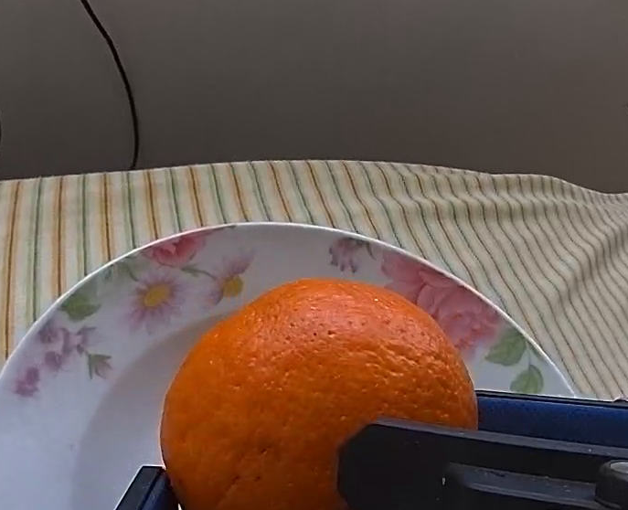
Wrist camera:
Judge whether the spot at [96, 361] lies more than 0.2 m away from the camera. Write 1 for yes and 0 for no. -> 0
